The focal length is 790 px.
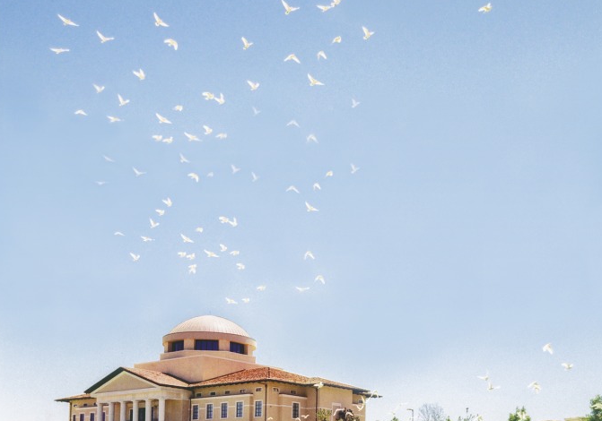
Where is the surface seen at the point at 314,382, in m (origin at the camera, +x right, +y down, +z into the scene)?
(1.10, 14.13, 64.46)

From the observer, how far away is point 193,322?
73.8 meters

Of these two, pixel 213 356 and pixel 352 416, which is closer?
pixel 352 416

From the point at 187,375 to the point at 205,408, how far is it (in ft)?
14.3

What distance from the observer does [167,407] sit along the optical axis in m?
67.0

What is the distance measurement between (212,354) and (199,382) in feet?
12.5

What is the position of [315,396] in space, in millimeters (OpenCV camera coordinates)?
(1165, 15130, 63707)

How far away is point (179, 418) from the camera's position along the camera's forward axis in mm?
66246

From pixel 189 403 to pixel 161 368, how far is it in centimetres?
589

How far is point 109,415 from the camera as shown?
6877 cm

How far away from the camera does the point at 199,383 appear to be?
6668cm

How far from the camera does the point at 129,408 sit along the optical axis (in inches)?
2744

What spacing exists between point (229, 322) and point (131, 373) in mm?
11070

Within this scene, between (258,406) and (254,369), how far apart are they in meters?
5.56

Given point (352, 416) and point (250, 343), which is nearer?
point (352, 416)

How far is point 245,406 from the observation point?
62478 mm

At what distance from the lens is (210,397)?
215ft

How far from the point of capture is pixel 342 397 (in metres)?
66.0

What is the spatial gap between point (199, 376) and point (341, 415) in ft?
47.6

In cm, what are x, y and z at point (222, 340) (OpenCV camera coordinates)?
(-723, 1198, 7194)
